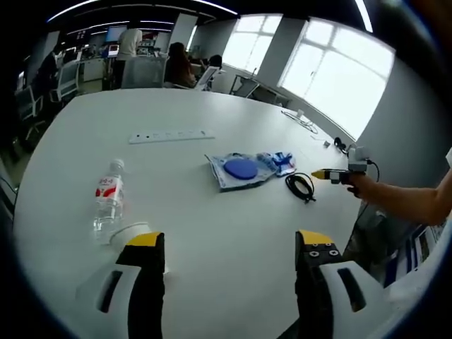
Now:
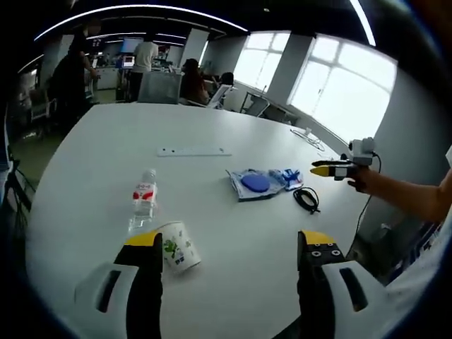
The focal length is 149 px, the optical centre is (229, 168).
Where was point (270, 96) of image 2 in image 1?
[260, 78]
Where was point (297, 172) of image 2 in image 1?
[289, 156]
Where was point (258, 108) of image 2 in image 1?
[247, 89]
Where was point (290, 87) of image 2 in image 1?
[281, 70]
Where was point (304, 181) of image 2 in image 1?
[297, 165]
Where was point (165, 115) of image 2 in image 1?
[145, 99]
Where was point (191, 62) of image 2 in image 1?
[177, 46]
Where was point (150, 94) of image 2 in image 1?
[135, 80]
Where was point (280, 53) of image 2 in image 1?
[271, 35]
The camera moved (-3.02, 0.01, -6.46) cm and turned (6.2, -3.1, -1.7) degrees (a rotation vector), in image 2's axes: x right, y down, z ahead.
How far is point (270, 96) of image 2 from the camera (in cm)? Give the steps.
Same point in image 1: (260, 78)
Lens distortion: too large to triangulate
Depth by eye ≈ 295.3 cm
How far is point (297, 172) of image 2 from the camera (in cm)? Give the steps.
Same point in image 1: (289, 156)
Lens distortion: too large to triangulate
Depth by eye ≈ 60.1 cm
